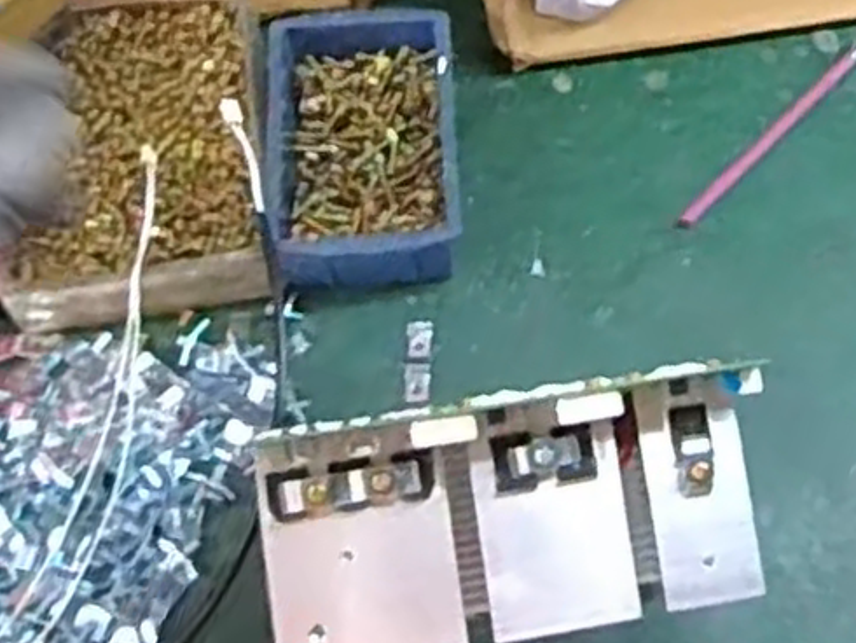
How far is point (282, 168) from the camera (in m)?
0.58
